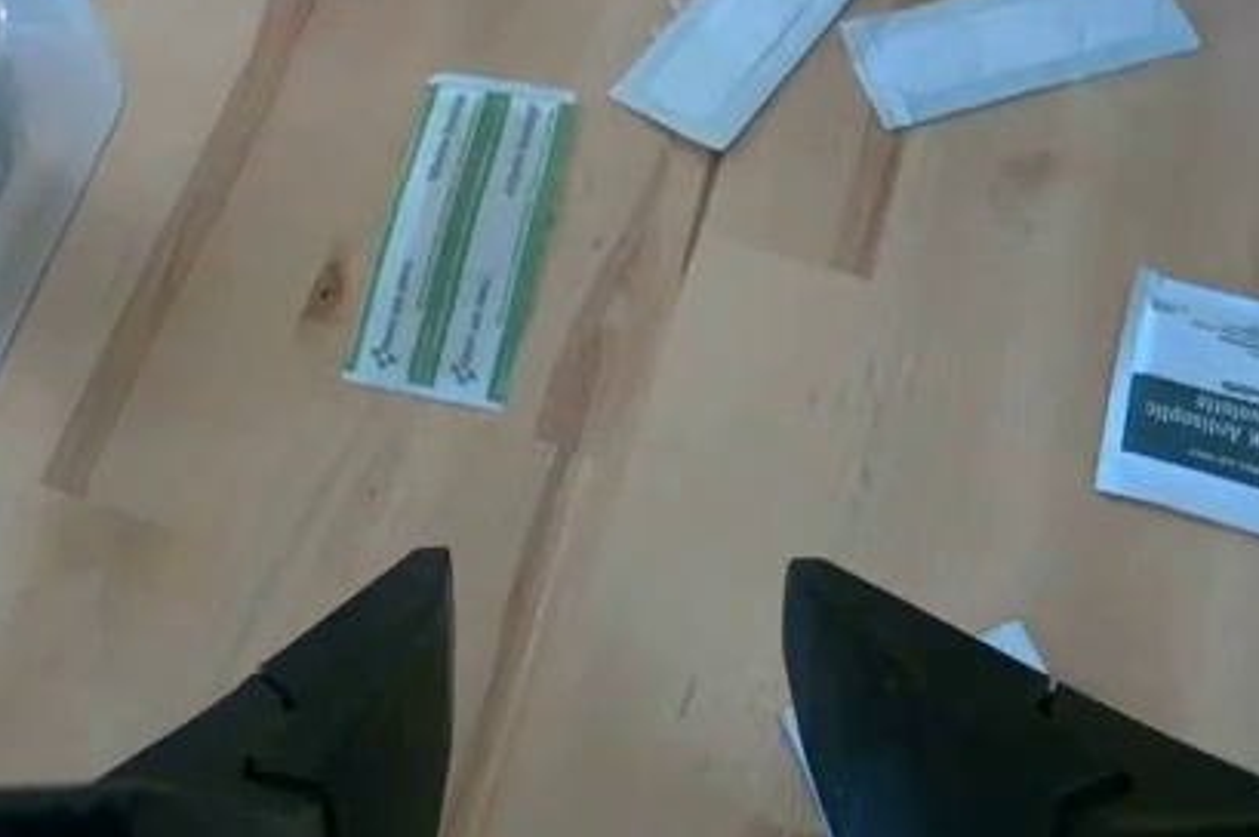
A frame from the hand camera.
**Is the green-striped strip small enough across to fit a 0.02 m opening?**
No.

